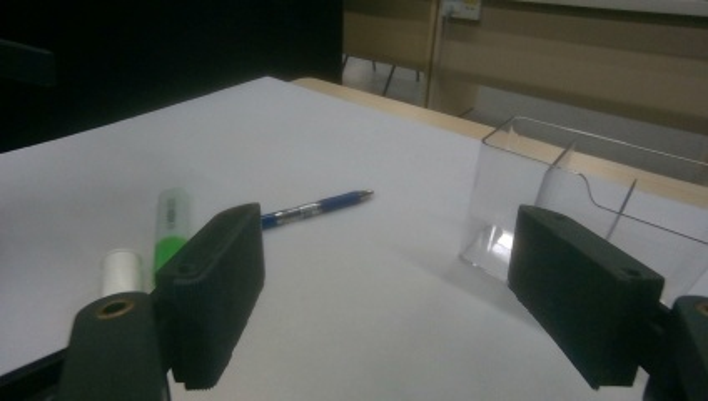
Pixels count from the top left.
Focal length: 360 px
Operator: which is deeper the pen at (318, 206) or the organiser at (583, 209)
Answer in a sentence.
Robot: Comparing the organiser at (583, 209) and the pen at (318, 206), the more distant object is the pen.
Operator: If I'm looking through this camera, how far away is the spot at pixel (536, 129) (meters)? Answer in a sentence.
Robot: The camera is separated from the spot at pixel (536, 129) by 0.267 meters.
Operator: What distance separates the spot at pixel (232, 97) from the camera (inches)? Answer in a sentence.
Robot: Seen from the camera, the spot at pixel (232, 97) lies at a depth of 23.0 inches.
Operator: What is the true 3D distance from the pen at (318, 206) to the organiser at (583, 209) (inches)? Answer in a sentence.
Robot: The straight-line distance between the pen at (318, 206) and the organiser at (583, 209) is 8.2 inches.
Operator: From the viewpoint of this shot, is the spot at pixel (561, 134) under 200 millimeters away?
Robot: no
